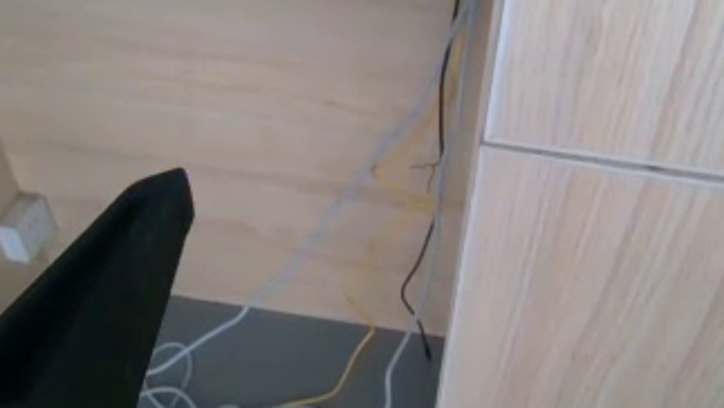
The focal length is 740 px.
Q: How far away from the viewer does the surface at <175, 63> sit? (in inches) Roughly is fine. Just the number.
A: 41
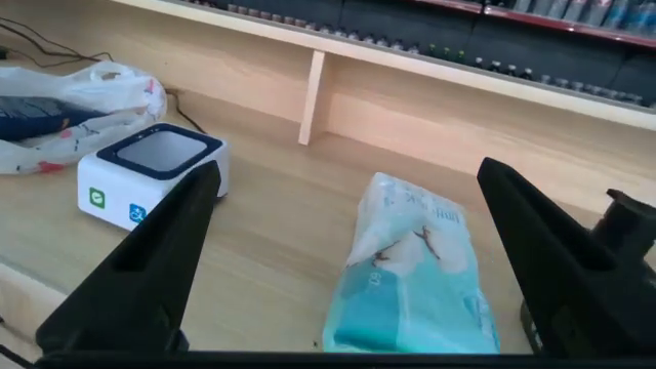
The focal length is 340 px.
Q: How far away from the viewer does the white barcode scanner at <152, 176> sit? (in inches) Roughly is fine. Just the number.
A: 11
